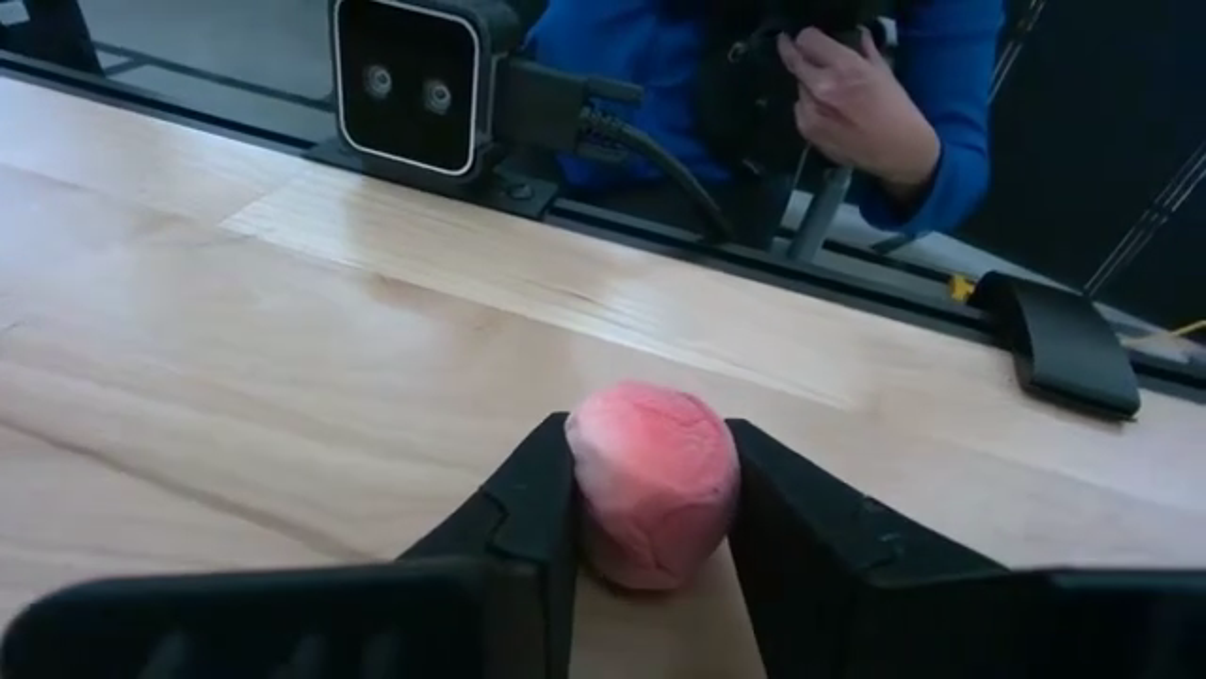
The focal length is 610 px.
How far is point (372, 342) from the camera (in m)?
0.135
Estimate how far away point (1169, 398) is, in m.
0.161
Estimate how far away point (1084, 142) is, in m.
1.635
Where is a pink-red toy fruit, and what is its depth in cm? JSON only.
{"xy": [652, 480], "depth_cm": 8.4}
